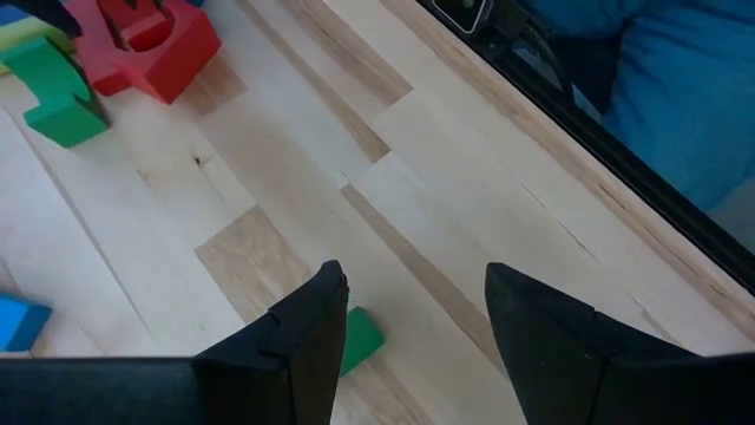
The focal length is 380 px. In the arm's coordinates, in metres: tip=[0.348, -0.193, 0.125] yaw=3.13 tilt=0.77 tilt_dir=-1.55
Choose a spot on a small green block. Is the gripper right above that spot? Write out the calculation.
Small green block: at (356, 340)
Going straight down, the gripper lands at: (408, 334)
Error right in the image ~ -0.027 m
Error up in the image ~ -0.005 m
Image right, in the arm's axes = (cos(yaw), sin(yaw)) = (cos(3.13), sin(3.13)) = (-1.000, 0.012)
Image up, in the arm's axes = (-sin(yaw), cos(yaw)) = (-0.012, -1.000)
Move = error right * image right + error up * image up = -0.027 * (-1.000, 0.012) + (-0.005) * (-0.012, -1.000) = (0.027, 0.005) m
Goal = tip + move = (0.348, -0.193) + (0.027, 0.005) = (0.375, -0.188) m
Length of the move = sqrt(0.027**2 + 0.005**2) = 0.027 m
Lined up (within 0.02 m)? 0.027 >= 0.02, so no
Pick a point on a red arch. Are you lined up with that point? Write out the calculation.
Red arch: at (155, 41)
Going straight down, the gripper lands at: (408, 334)
Error right in the image ~ -0.170 m
Error up in the image ~ 0.191 m
Image right, in the arm's axes = (cos(yaw), sin(yaw)) = (cos(3.13), sin(3.13)) = (-1.000, 0.012)
Image up, in the arm's axes = (-sin(yaw), cos(yaw)) = (-0.012, -1.000)
Move = error right * image right + error up * image up = -0.170 * (-1.000, 0.012) + 0.191 * (-0.012, -1.000) = (0.168, -0.193) m
Goal = tip + move = (0.348, -0.193) + (0.168, -0.193) = (0.516, -0.386) m
Length of the move = sqrt(0.168**2 + (-0.193)**2) = 0.256 m
Lined up (within 0.02 m)? 0.256 >= 0.02, so no
